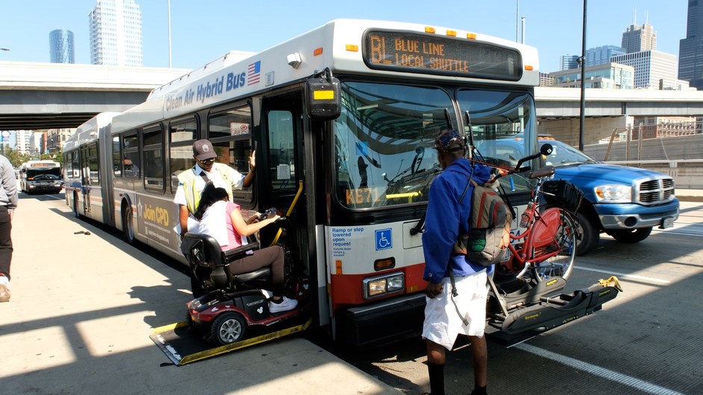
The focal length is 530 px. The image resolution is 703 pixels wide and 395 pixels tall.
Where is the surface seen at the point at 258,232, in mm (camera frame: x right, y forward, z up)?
(-957, 5393, -358)

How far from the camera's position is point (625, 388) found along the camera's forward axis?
398 cm

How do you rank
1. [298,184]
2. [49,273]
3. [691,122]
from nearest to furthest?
[298,184] → [49,273] → [691,122]

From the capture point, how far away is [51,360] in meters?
4.53

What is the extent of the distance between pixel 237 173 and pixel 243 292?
4.30 feet

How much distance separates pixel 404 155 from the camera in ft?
14.9

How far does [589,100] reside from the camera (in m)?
41.0

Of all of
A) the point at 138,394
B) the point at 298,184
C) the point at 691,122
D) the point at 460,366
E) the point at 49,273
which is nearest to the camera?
the point at 138,394

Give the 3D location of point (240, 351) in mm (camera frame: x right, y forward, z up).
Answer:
(-963, 4585, -1342)

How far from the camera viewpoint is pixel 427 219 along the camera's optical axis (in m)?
3.42

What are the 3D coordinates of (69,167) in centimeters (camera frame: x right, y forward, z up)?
(-994, 1855, 105)

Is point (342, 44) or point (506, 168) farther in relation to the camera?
point (506, 168)

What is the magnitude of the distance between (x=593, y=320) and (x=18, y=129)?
179 feet

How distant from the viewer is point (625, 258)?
845 cm

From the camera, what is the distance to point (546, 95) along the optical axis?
38.4 metres

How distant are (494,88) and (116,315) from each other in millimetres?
4729

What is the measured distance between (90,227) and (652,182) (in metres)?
13.7

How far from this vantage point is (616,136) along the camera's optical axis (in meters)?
29.2

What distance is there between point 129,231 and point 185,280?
162 inches

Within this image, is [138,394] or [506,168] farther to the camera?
[506,168]

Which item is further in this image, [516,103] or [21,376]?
[516,103]

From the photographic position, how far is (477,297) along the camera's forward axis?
3.52m

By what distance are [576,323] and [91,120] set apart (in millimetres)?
13176
